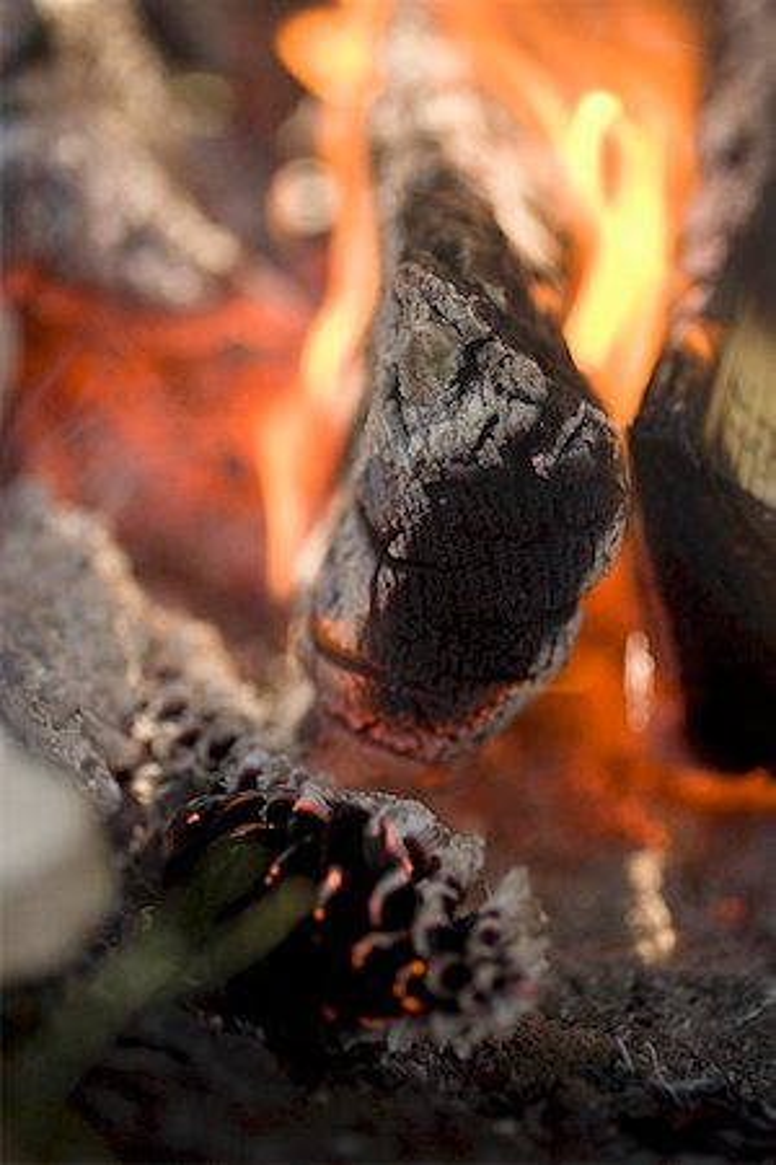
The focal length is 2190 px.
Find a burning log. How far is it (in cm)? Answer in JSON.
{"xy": [459, 436], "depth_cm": 44.9}
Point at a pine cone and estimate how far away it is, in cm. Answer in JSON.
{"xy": [373, 915], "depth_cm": 40.5}
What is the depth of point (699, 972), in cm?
49.7
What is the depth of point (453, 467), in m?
0.45
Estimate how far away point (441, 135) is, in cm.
58.0
